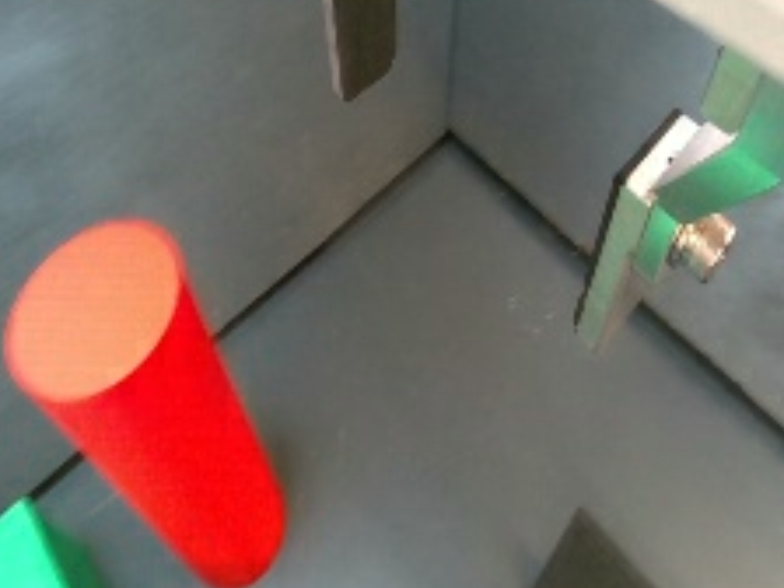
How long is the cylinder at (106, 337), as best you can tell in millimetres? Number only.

143

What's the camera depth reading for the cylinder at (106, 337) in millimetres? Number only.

160

